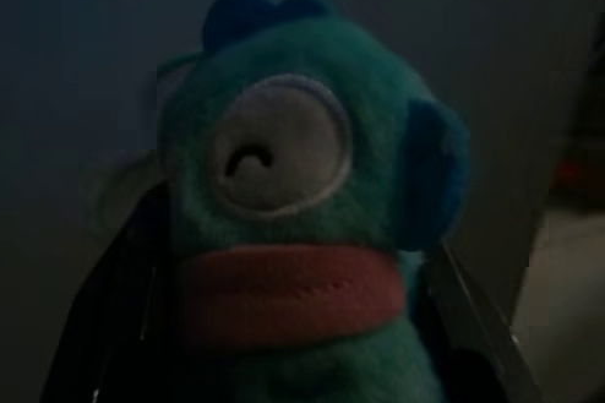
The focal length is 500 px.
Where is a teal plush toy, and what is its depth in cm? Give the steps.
Position in the image: (312, 157)
Edges: (172, 207), (458, 207)
Size in the image = 458 - 172 = 286 px
True size: about 4.4 cm
Depth = focal length * true size / size in the image = 500 * 4.4 / 286 = 7.7 cm
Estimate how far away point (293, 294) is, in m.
0.07
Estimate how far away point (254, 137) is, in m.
0.08
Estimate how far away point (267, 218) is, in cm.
7.4
